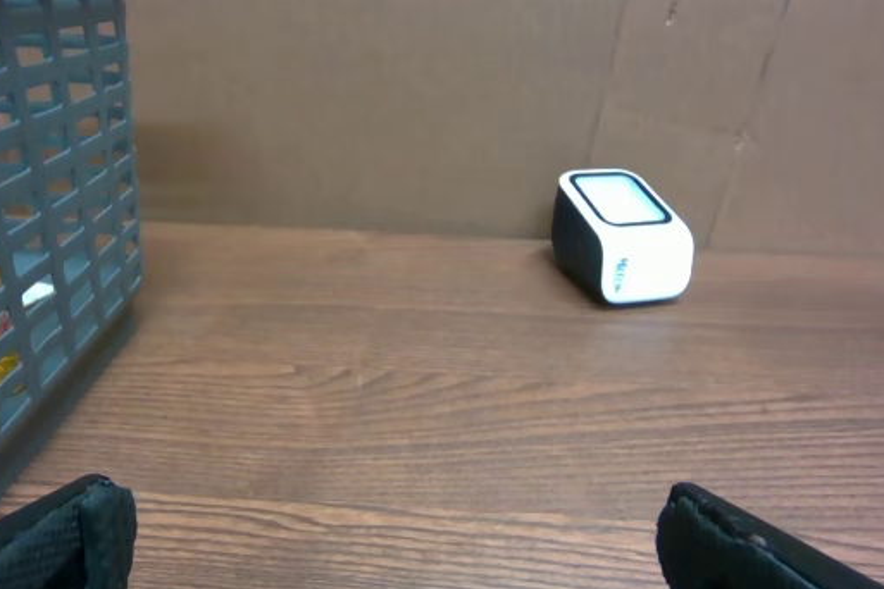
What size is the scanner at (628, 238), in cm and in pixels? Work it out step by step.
Real size: about 12.3 cm
Edges: (552, 238), (693, 238)
Size in the image = 693 - 552 = 141 px
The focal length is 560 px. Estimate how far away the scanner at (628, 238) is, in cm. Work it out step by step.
Distance = focal length * real size / size in the image = 560 * 12.3 / 141 = 48.9 cm
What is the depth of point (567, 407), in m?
0.375
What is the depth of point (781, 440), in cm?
35.2
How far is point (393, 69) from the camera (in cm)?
54.9
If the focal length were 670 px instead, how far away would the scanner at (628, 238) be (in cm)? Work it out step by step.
Distance = focal length * real size / size in the image = 670 * 12.3 / 141 = 58.4 cm
